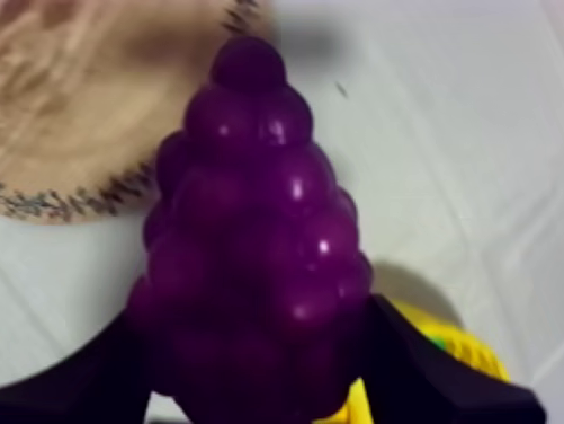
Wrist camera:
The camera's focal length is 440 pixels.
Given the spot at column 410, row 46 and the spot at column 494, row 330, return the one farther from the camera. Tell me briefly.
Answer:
That would be the spot at column 494, row 330.
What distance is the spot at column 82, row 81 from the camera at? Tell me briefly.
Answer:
28.5 cm, roughly.
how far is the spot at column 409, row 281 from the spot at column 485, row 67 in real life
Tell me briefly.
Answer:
Estimated: 20.0 cm.
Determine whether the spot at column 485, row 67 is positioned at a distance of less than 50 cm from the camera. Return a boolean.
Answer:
true
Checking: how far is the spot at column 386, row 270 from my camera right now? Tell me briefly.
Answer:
That's 35.0 cm.
